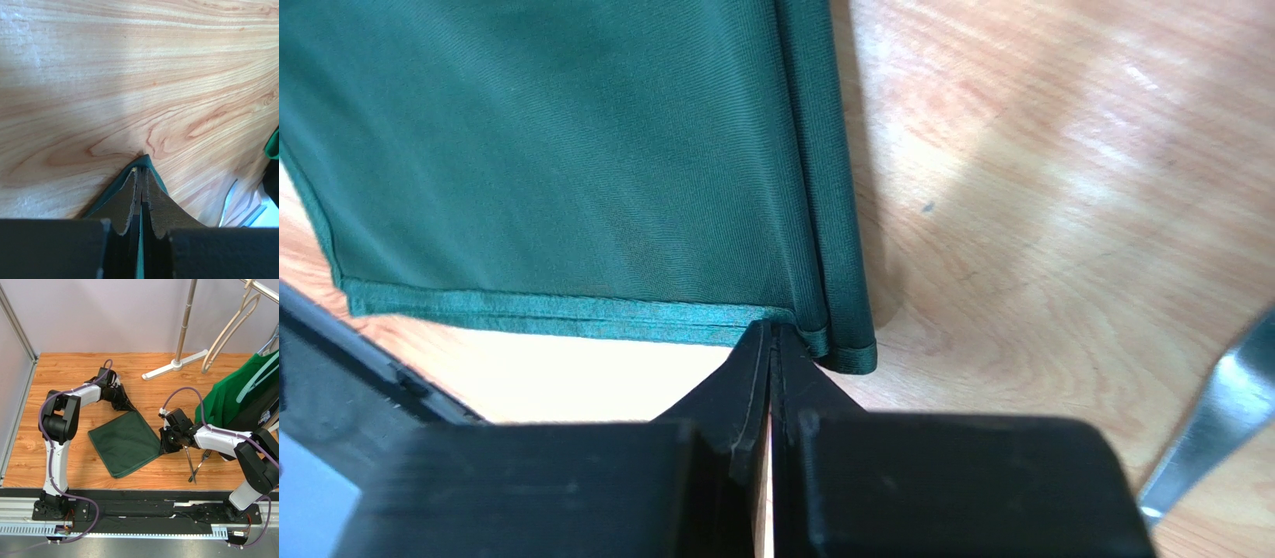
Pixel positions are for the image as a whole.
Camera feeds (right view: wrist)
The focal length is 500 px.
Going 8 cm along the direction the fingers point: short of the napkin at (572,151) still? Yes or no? no
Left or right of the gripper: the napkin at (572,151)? left
